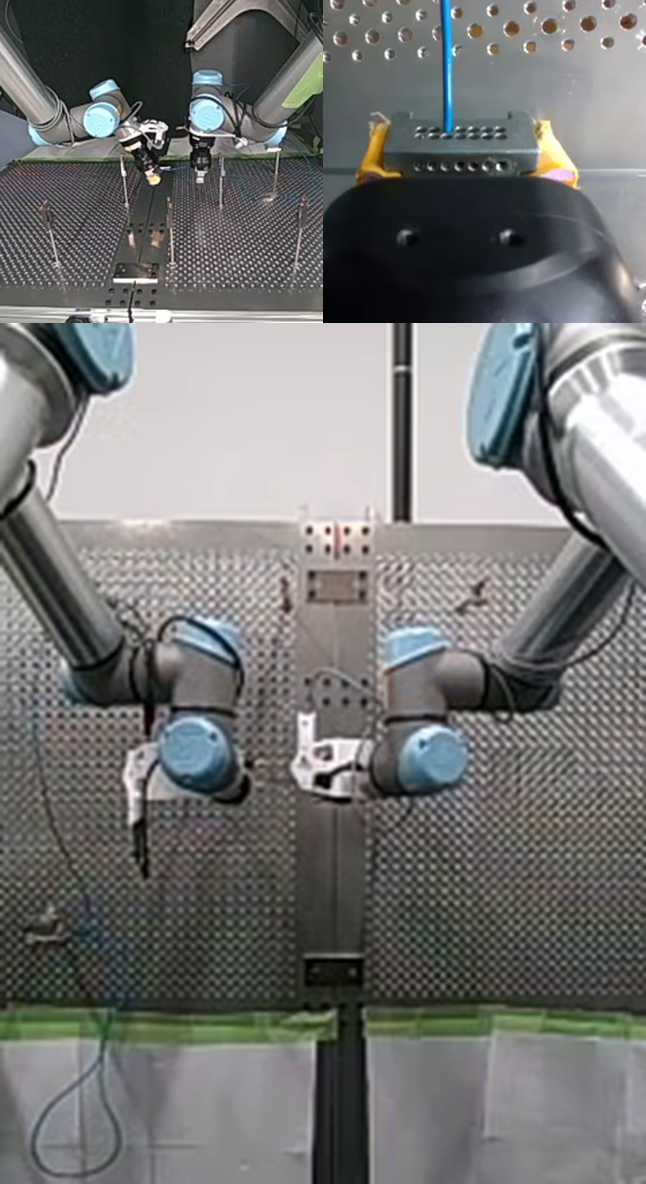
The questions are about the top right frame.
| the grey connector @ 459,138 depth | 118 millimeters. |
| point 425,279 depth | 66 millimeters. |
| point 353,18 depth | 230 millimeters. |
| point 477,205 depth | 81 millimeters. |
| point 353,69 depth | 236 millimeters. |
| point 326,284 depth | 68 millimeters. |
